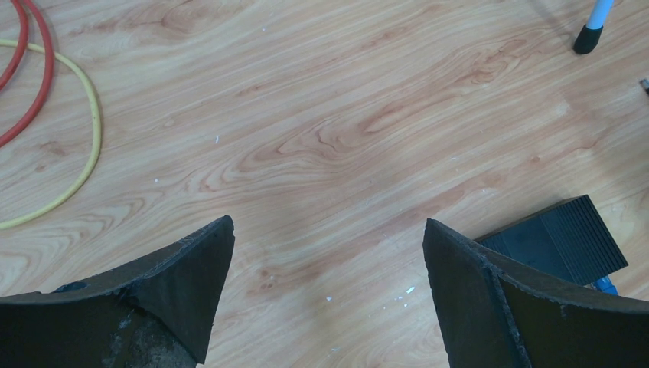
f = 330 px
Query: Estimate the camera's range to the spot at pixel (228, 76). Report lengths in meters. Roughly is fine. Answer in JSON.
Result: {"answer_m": 0.32}
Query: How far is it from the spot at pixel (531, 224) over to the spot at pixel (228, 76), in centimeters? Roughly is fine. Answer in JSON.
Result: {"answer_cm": 31}
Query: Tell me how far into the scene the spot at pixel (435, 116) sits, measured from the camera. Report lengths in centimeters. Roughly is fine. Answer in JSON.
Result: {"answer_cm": 32}
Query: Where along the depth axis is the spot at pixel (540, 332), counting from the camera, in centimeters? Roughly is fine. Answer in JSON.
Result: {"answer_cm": 7}
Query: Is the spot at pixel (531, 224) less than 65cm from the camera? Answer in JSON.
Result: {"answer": true}
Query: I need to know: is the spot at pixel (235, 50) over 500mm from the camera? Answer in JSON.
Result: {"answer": false}
